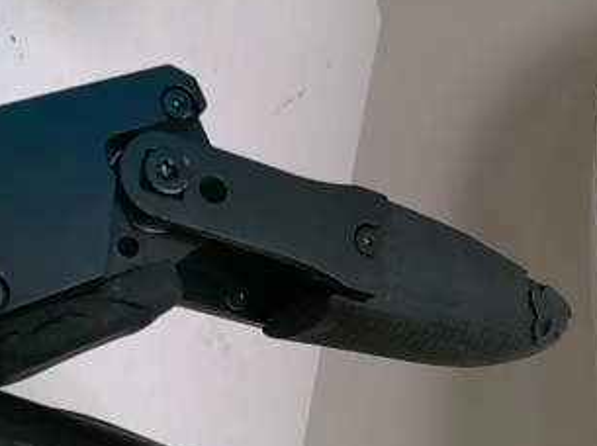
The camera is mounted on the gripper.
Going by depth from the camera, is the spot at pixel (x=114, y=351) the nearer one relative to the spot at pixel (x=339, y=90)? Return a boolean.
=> True
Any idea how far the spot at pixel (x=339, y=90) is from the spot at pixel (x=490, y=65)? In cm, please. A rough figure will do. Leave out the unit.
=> 50
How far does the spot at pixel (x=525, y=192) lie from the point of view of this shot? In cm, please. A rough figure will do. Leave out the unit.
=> 103
